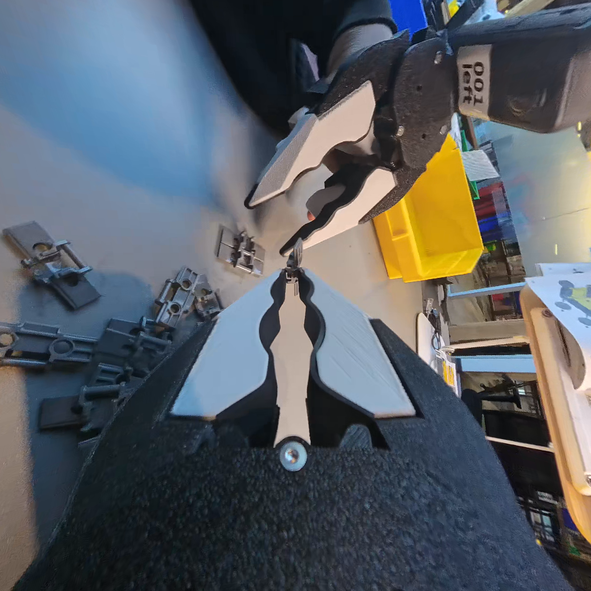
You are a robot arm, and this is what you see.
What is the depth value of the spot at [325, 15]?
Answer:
It's roughly 21.0cm from the lens.
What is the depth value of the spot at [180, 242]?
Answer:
It's roughly 15.0cm from the lens.
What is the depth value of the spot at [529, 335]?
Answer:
It's roughly 35.0cm from the lens.
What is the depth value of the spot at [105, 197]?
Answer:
It's roughly 12.5cm from the lens.
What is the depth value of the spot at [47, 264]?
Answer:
It's roughly 10.3cm from the lens.
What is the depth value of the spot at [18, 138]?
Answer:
It's roughly 10.5cm from the lens.
